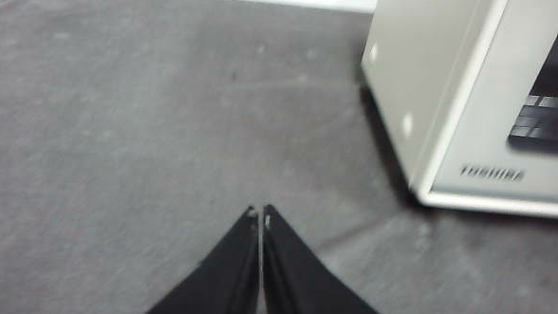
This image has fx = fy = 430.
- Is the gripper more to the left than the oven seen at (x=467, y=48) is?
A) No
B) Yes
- B) Yes
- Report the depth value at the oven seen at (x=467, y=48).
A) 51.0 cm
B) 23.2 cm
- B) 23.2 cm
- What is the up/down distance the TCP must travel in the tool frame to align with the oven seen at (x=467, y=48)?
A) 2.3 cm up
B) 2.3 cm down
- A) 2.3 cm up
